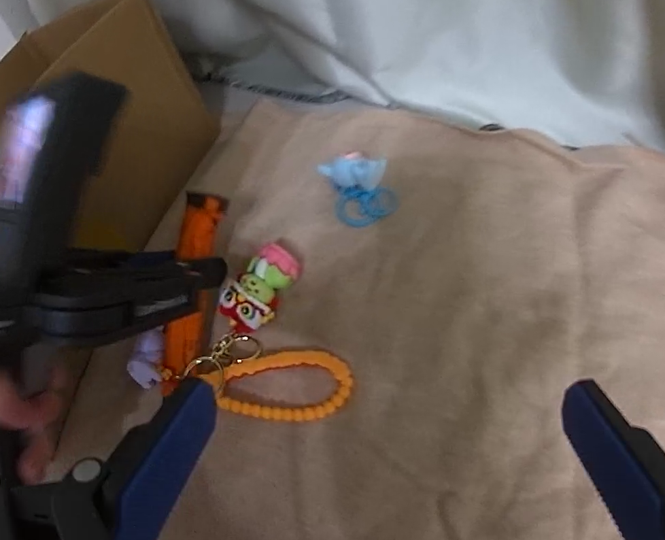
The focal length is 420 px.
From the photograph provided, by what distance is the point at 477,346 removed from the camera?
218 mm

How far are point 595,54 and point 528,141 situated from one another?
8.9 centimetres

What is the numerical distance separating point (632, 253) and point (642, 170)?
75 mm

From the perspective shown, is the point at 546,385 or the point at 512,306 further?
the point at 512,306

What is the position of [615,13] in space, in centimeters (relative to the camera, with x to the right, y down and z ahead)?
(17.3, -16.5, 18.3)

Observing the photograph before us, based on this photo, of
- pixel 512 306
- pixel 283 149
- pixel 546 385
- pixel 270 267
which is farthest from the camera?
pixel 283 149

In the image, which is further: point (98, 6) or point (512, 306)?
point (98, 6)

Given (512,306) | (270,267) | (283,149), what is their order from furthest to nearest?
(283,149) → (270,267) → (512,306)

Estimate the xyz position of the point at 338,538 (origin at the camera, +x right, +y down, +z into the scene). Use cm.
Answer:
(-0.1, 14.0, 18.8)

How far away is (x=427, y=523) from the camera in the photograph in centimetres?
18.1

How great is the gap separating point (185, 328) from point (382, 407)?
0.127m

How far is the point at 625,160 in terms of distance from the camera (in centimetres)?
24.2

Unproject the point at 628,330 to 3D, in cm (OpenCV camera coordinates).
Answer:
(16.7, 3.6, 19.4)

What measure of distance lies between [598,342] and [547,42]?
0.726ft

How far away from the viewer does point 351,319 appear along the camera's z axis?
247 mm

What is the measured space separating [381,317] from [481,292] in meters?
0.060

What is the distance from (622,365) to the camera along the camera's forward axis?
18.7 cm

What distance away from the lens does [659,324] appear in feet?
0.619

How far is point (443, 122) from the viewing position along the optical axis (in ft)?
0.980

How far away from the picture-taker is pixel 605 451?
2.95 inches

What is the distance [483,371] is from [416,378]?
0.120ft

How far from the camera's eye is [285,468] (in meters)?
0.214

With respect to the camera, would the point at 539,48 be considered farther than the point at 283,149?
No
